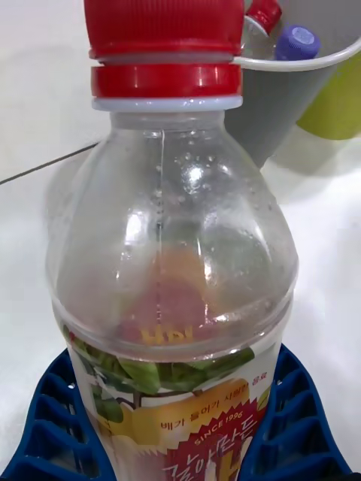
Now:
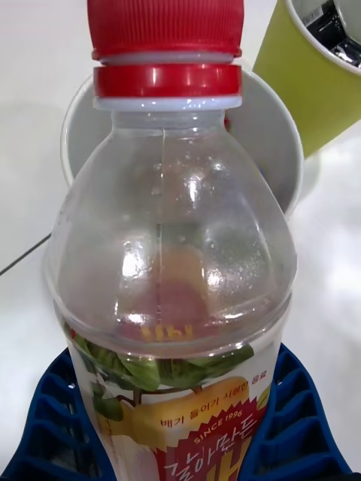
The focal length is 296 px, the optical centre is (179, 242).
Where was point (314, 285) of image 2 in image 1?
out of view
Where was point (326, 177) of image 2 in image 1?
out of view
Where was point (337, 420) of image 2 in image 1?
out of view
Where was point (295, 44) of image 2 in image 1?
out of view
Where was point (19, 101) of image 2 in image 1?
[69, 46]
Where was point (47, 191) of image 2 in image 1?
[75, 118]
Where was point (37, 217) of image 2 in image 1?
[59, 138]
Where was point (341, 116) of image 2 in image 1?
out of view
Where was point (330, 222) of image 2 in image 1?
out of view
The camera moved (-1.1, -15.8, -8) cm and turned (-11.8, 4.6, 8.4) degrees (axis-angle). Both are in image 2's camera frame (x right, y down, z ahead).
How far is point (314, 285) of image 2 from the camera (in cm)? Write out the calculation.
In image 1: out of view, so can't triangulate
Depth ≈ 47.7 cm
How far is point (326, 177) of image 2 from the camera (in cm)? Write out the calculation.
In image 1: out of view, so can't triangulate
Depth ≈ 53.2 cm
